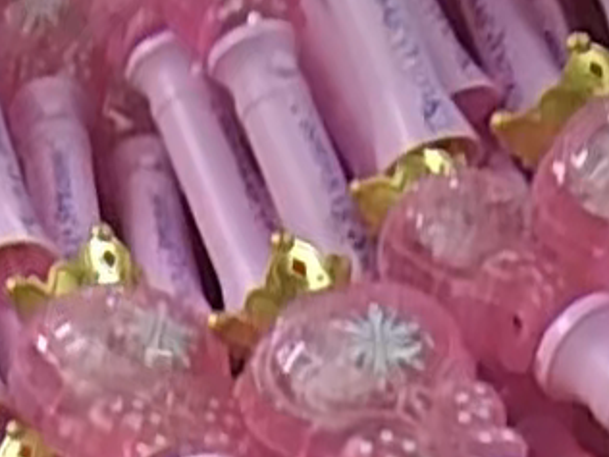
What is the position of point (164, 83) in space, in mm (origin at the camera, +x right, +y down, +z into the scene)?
(-76, -79, 727)

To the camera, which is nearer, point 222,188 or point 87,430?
point 87,430

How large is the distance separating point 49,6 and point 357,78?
209mm

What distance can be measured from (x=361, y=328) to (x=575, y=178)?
105mm

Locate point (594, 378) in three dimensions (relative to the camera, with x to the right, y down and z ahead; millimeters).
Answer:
(113, 59, 538)

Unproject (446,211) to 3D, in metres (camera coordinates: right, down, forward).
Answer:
(0.061, -0.008, 0.585)

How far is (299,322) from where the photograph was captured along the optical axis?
1.735 feet

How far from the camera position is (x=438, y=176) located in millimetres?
621

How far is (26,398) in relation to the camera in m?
0.544

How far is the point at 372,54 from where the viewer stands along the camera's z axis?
0.671 metres

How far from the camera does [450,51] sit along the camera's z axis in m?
0.702

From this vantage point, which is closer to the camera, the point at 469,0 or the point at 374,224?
the point at 374,224

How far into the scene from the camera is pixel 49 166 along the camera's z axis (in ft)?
2.316

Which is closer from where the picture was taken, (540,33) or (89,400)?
(89,400)

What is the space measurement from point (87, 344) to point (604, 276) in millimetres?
209

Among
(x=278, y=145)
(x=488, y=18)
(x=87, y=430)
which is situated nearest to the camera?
(x=87, y=430)

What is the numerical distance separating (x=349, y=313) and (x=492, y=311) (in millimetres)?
72

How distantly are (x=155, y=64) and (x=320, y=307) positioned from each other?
0.248 meters

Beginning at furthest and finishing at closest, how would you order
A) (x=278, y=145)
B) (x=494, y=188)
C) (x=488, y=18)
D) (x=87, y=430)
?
(x=488, y=18) → (x=278, y=145) → (x=494, y=188) → (x=87, y=430)

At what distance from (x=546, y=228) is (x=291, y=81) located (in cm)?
16.7

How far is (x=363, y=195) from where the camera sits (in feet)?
2.088

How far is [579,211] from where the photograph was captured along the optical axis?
54.2 cm

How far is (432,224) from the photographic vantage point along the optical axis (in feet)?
1.912
